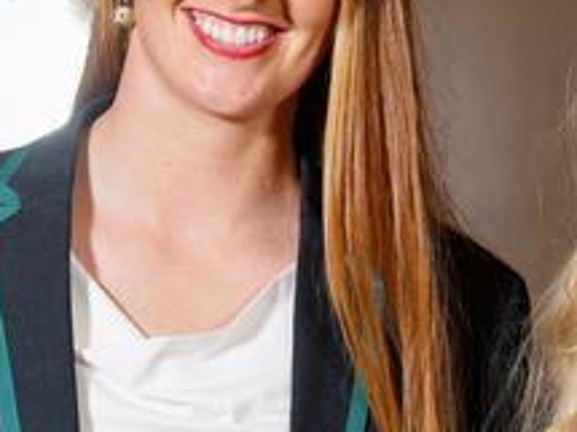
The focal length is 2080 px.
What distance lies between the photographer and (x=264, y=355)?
223 cm

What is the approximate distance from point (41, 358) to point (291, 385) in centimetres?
27

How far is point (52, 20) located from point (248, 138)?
16.1ft

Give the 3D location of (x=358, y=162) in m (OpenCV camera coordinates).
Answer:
(0.08, -0.06, 2.31)

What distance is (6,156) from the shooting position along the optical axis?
2308mm

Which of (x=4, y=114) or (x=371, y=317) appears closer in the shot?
(x=371, y=317)

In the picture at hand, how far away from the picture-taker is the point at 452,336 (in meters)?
2.37

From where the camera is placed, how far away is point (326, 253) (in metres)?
2.28

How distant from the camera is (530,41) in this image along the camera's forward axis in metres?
6.70

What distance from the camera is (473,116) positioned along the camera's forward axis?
6648 mm

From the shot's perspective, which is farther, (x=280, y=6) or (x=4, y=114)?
(x=4, y=114)

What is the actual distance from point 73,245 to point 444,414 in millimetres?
442

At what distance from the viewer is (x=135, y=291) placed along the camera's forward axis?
2.24 m

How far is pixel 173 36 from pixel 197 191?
182mm

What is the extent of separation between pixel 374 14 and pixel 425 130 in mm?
149

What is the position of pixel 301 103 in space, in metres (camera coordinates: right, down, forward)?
(0.02, -0.13, 2.44)

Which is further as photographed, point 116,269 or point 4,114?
point 4,114

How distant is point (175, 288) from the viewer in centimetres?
225

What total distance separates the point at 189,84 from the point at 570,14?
4.56m

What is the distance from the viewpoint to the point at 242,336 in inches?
88.2

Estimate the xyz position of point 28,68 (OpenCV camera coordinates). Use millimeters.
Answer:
(-874, -498, 7085)
